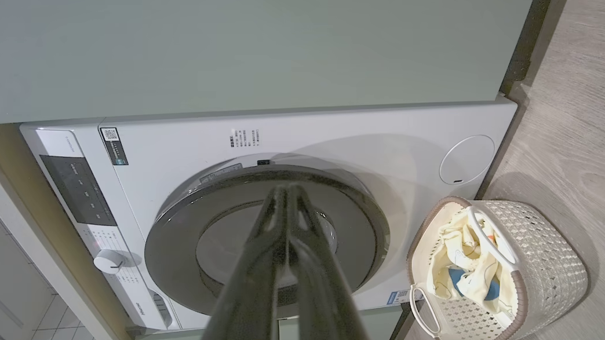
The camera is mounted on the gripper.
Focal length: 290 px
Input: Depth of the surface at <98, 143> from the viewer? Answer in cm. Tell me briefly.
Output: Somewhere near 41 cm.
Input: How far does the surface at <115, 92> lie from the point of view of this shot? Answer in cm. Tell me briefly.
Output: That's 36 cm.
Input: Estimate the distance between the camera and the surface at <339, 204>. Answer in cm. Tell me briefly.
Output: 48 cm or so.
